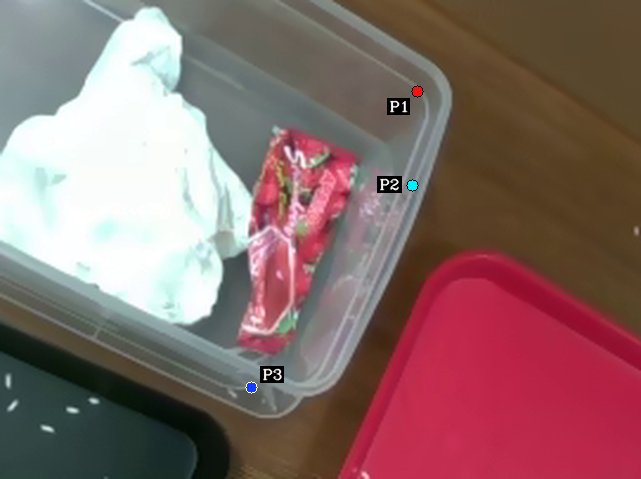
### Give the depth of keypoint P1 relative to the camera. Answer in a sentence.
It's about 40.2 centimetres away.

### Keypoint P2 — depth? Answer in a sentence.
I'd say 38.3 centimetres.

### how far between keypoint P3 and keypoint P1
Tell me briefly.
Just about 18.0 centimetres.

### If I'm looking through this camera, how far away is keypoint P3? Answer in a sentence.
It's about 41.3 centimetres away.

